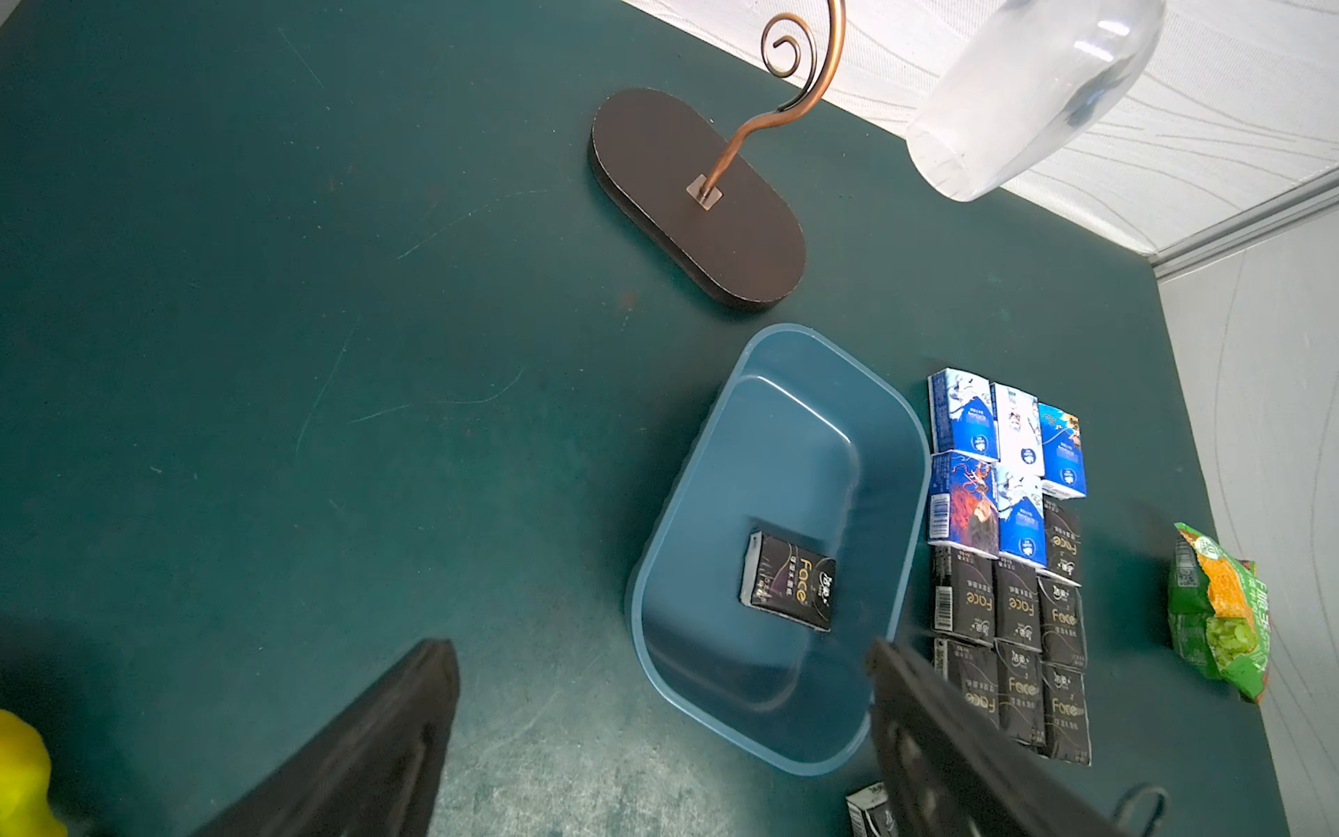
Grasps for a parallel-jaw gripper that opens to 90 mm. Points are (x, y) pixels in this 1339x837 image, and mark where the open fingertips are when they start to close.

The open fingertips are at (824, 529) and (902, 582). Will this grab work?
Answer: Yes

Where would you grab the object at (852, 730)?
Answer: [[752, 638], [773, 511]]

